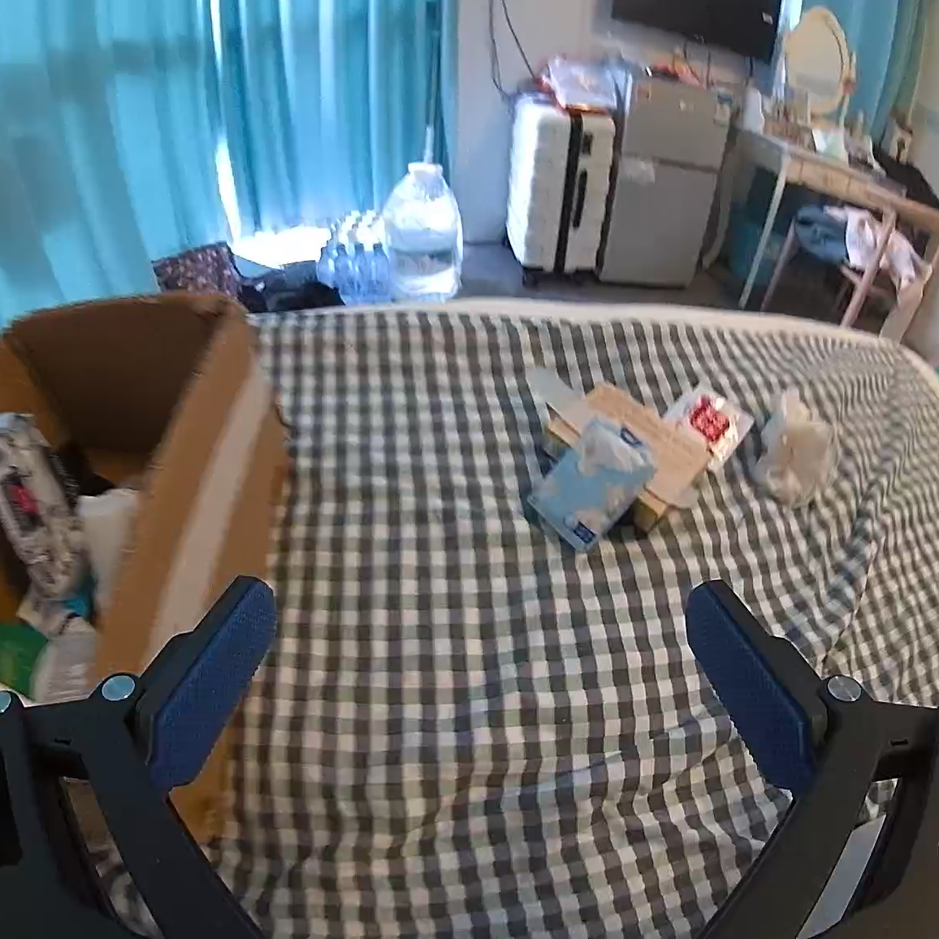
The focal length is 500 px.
Which would be more likely to stick out past the edges of a small coaster if placed on it, the small fridge at pixel (672,127) or the blue tissue pack?

the small fridge

Claim one: the blue tissue pack is longer than the small fridge at pixel (672,127). Claim two: the blue tissue pack is shorter than the small fridge at pixel (672,127). Which one can be accepted, claim two or claim one?

claim two

Which side of the photo is the small fridge at pixel (672,127) not on, left or right?

left

